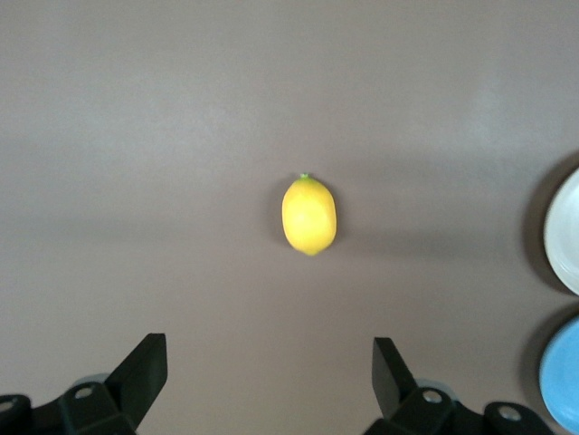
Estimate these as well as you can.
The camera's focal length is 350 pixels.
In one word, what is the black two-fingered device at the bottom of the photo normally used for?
gripping

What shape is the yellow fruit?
oval with tapered ends

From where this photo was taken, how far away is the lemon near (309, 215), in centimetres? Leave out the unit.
38.2

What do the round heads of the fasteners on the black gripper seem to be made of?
metal

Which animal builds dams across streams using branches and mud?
a beaver

